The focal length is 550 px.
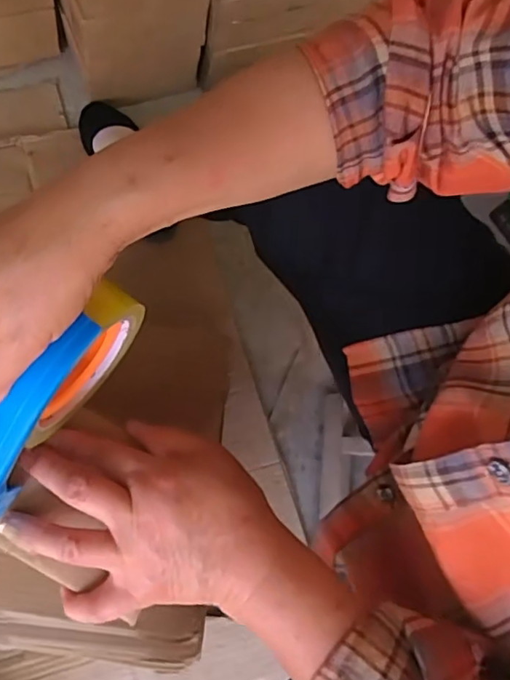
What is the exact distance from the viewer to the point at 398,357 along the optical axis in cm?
43.6

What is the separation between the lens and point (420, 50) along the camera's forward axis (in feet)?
0.846

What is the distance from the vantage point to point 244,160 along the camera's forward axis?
0.255m

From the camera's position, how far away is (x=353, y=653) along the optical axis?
0.306 m

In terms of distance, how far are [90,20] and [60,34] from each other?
0.685 feet

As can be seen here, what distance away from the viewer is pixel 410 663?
1.001 feet

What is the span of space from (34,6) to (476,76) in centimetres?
75.0

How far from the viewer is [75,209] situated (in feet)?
0.730

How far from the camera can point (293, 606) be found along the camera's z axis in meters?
0.312

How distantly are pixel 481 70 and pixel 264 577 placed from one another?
0.919ft

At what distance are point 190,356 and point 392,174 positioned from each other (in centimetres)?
28.2

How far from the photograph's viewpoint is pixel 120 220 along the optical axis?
227 millimetres

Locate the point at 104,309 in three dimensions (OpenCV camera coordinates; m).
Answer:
(-0.085, -0.019, 0.295)

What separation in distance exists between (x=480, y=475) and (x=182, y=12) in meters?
0.691

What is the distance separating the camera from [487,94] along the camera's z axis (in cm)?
26.2

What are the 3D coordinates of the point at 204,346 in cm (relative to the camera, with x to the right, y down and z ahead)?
(-5.3, 0.2, 53.3)

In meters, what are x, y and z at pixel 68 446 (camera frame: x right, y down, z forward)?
(-0.117, 0.063, 0.331)

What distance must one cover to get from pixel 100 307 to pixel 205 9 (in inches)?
24.23
